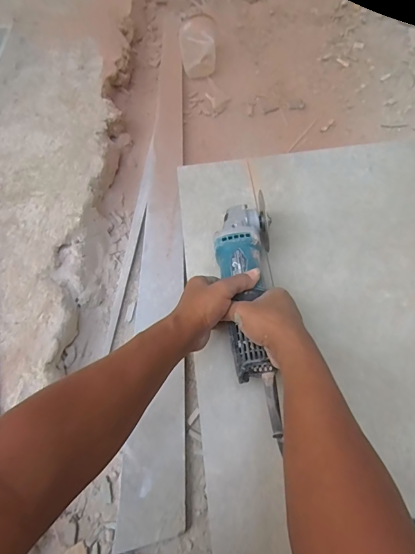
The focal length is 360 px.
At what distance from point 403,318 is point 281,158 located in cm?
33.0

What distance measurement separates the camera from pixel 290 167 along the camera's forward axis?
63.0 cm

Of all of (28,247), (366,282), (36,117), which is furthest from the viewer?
(36,117)

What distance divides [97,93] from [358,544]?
806 millimetres

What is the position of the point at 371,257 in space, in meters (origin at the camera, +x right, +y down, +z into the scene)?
(0.246, -0.029, 0.548)

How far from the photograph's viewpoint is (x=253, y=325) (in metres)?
0.40

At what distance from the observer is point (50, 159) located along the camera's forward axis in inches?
26.21

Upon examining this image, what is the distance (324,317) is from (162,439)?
28.4 cm

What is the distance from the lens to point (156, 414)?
0.53 m

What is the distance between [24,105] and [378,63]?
0.79 metres

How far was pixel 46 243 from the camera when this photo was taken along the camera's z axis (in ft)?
1.95

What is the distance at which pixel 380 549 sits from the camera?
0.21m

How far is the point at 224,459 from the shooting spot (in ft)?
1.44

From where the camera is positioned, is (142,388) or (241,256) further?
(241,256)

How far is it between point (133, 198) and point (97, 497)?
1.644 ft

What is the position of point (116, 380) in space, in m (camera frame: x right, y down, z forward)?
(-0.075, 0.086, 0.301)

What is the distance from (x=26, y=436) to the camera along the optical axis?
9.61 inches

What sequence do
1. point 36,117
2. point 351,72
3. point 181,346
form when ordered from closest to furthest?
point 181,346, point 36,117, point 351,72

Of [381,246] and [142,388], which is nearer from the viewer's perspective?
[142,388]

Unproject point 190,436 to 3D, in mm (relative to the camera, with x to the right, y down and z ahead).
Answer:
(-24, 229, 524)

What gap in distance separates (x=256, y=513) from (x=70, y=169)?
60.0 centimetres

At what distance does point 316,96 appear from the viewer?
31.80 inches

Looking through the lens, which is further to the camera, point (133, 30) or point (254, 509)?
point (133, 30)
